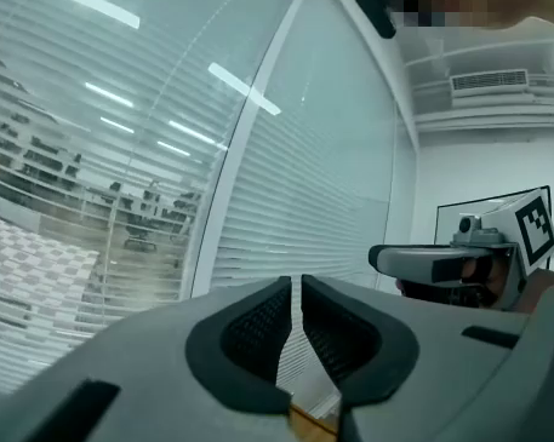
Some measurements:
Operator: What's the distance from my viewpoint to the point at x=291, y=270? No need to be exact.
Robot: 57 centimetres
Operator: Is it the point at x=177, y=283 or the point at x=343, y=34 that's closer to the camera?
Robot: the point at x=177, y=283
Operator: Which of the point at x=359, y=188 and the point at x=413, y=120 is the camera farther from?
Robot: the point at x=413, y=120
